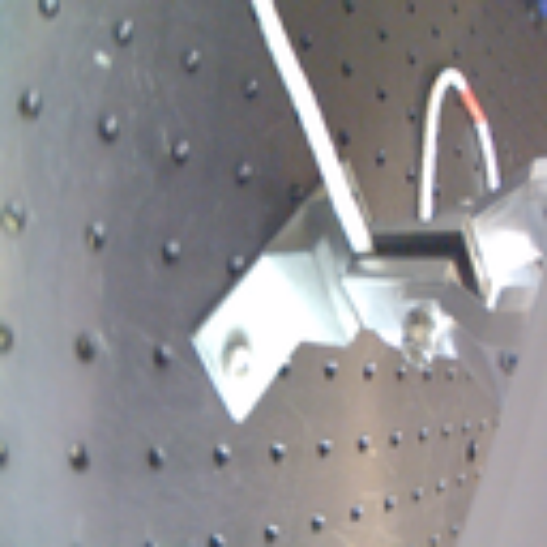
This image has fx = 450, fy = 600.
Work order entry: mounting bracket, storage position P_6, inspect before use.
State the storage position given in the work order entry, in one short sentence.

The storage position is P_6.

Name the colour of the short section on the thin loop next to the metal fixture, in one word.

Red

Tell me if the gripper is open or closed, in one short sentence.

It isn't clear from this photo whether the gripper is open or closed.

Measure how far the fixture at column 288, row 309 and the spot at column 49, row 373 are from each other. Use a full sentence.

The segment joining the fixture at column 288, row 309 and the spot at column 49, row 373 has a length of 3 inches.

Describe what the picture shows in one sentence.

A shiny metal fixture with an angled tab sits over a grey surface dotted with rows of holes, with a white rod or cable and a thin white loop with a red section rising from it.

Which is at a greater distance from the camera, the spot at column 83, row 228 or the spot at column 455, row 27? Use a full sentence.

Comparing the spot at column 83, row 228 with the spot at column 455, row 27, the object at greater depth is the spot at column 455, row 27.

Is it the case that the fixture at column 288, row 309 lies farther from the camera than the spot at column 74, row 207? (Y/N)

Y

